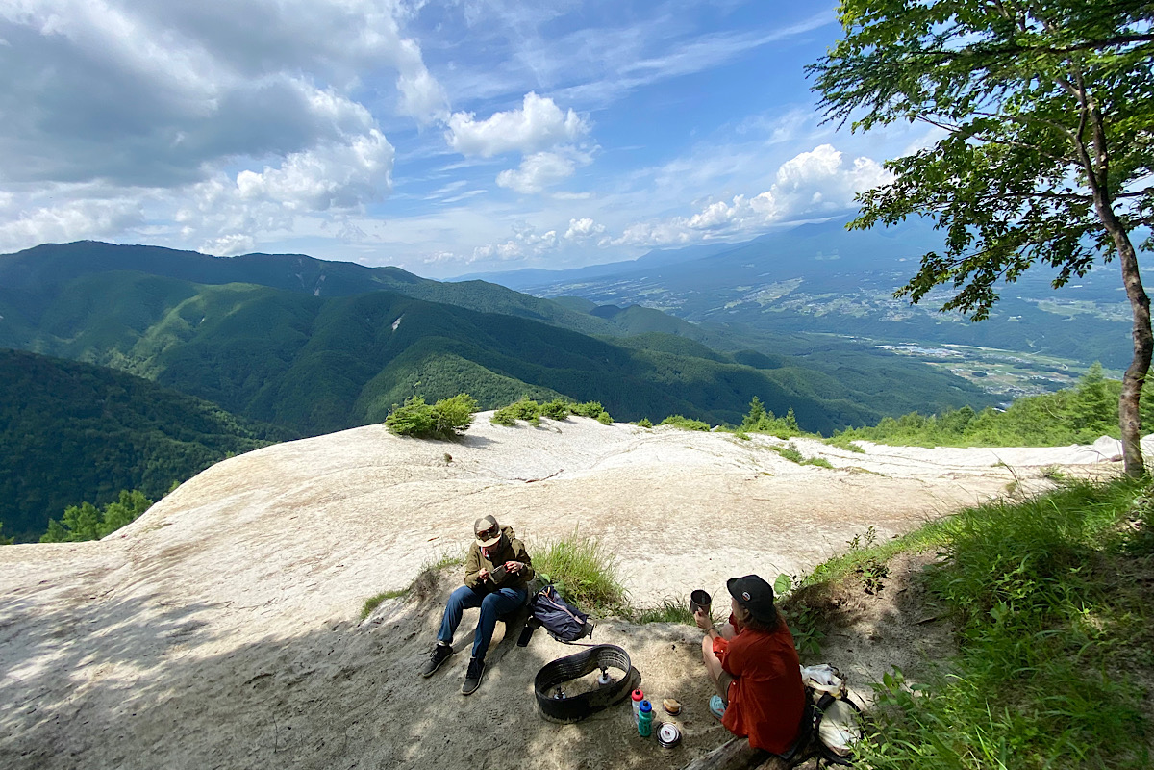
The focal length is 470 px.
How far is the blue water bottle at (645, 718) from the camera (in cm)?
399.0
